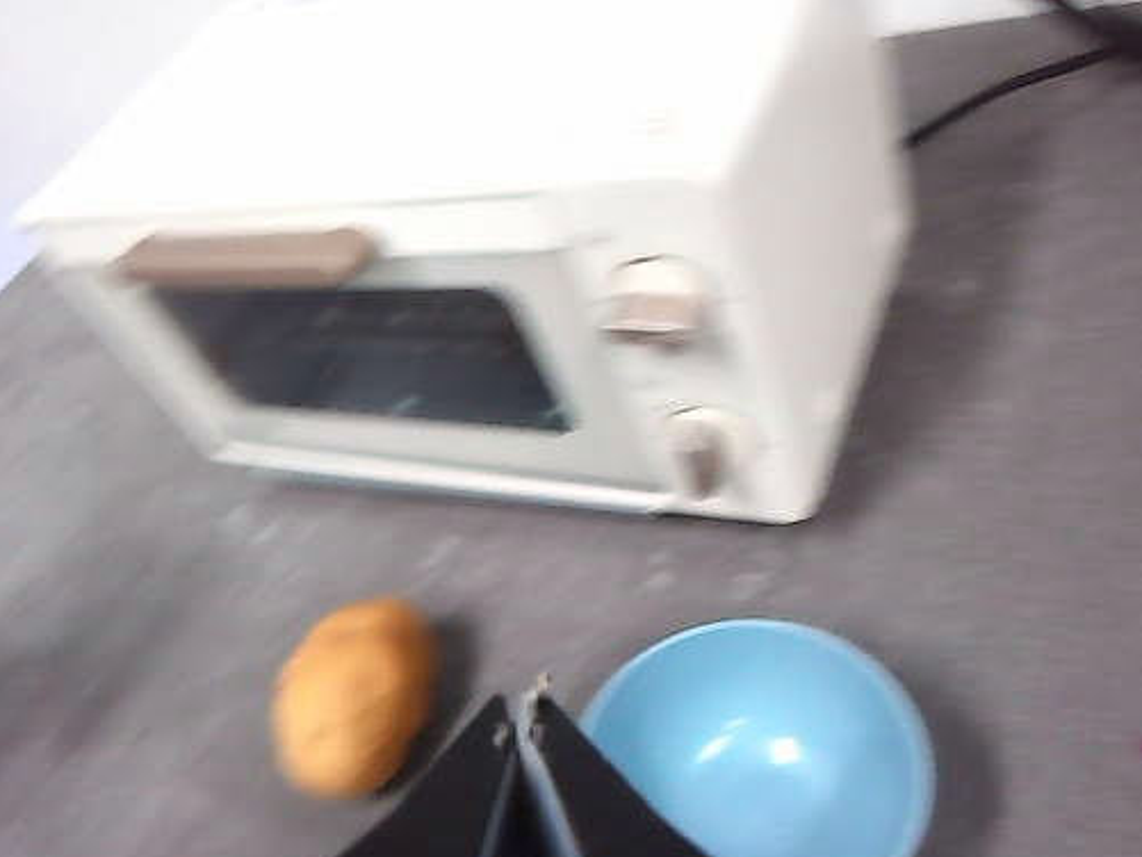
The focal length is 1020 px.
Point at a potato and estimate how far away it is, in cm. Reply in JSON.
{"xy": [352, 696], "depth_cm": 44.0}
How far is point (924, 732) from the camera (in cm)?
39.9
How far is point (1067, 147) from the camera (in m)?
0.583
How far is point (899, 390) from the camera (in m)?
0.509
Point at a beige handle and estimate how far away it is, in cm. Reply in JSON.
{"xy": [311, 258], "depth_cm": 39.8}
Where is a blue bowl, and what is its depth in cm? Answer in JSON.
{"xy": [767, 737], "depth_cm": 40.4}
